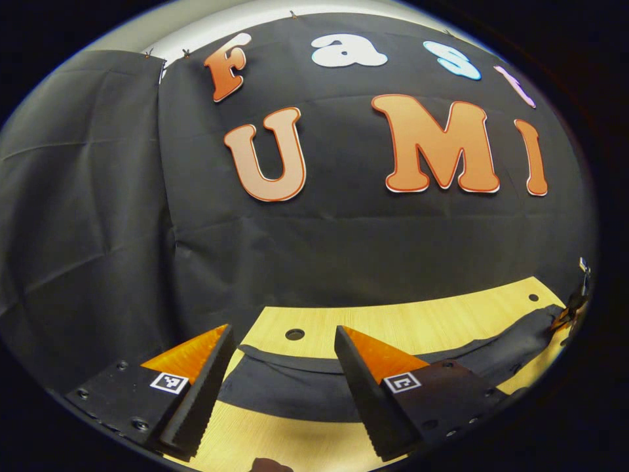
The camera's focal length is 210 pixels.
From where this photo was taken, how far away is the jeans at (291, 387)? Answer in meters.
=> around 0.265 meters
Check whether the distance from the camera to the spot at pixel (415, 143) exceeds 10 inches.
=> yes
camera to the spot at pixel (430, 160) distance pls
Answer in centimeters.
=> around 39.3 centimeters
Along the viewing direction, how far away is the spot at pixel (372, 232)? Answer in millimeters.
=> around 486 millimeters
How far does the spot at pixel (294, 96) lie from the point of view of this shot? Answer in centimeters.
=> around 39.8 centimeters
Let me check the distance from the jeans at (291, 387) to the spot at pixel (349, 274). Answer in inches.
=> around 13.5 inches
